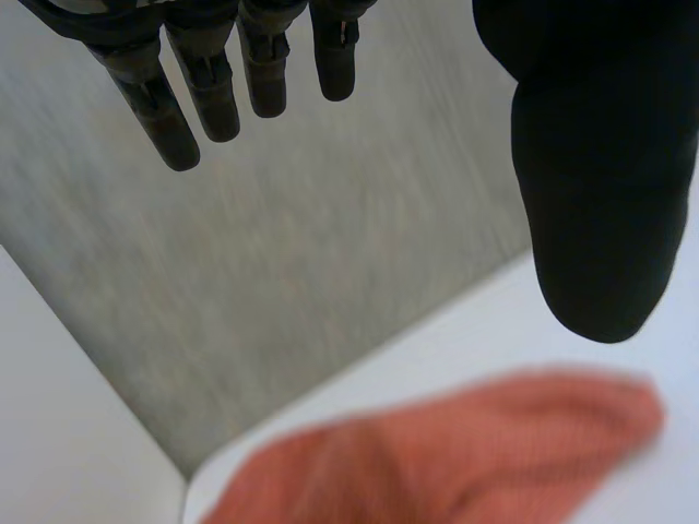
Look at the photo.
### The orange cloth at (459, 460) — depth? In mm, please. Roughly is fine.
292 millimeters

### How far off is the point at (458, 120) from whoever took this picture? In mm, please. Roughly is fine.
602 millimeters

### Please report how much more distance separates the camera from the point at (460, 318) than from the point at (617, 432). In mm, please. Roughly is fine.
314 millimeters

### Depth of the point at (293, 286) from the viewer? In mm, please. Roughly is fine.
580 millimeters

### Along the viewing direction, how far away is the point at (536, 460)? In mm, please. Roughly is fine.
282 millimeters

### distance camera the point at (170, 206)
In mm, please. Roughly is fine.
526 millimeters

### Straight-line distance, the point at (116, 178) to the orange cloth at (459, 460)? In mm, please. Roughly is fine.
476 millimeters

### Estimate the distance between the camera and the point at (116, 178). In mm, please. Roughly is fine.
506 millimeters

